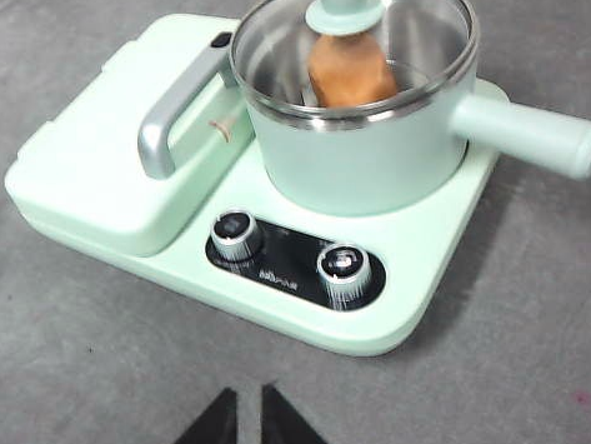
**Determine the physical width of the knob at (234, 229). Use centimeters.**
3.2 centimeters

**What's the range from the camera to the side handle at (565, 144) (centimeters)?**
31.7 centimeters

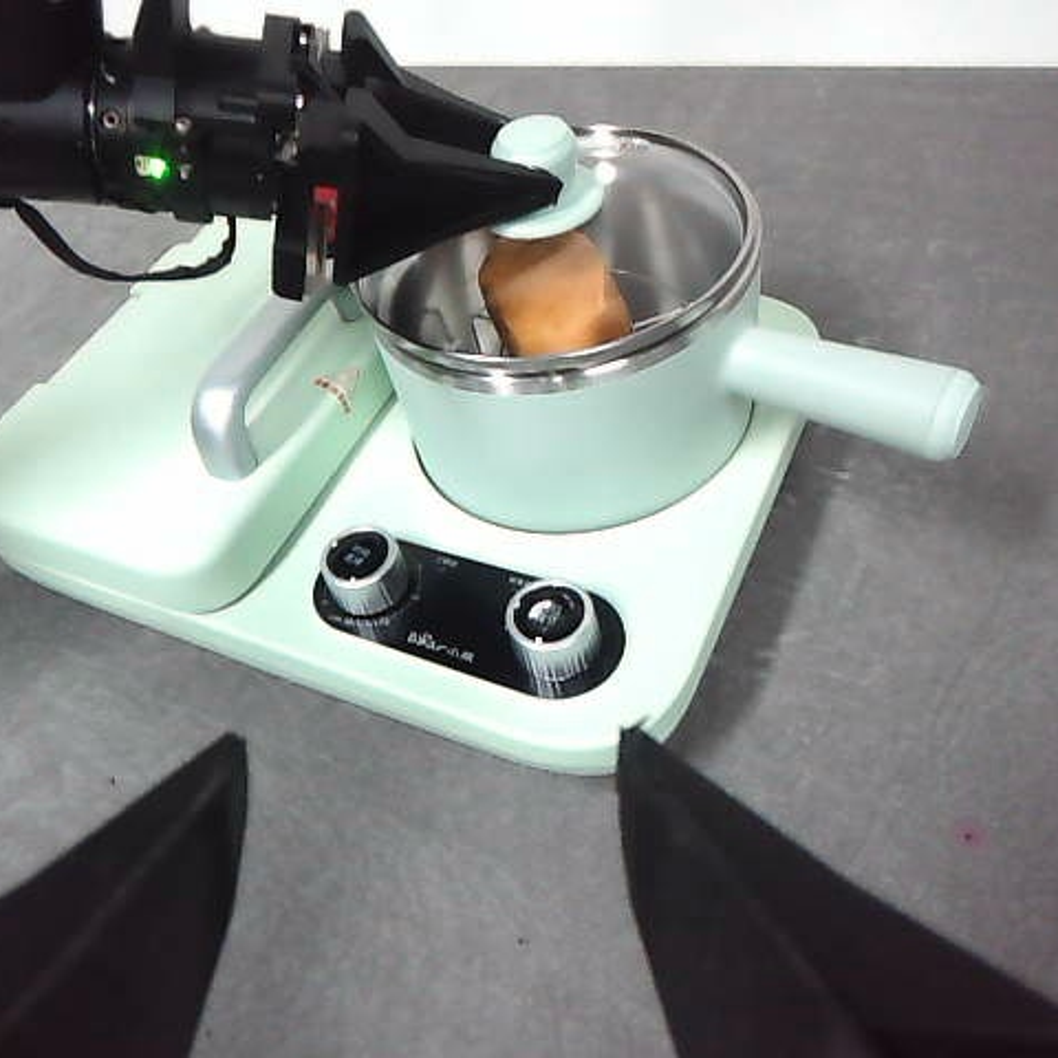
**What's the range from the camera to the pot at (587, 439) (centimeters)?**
36.6 centimeters

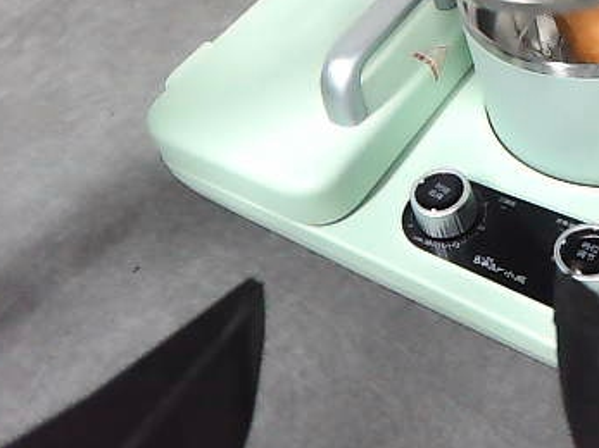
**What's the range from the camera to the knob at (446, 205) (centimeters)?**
39.6 centimeters

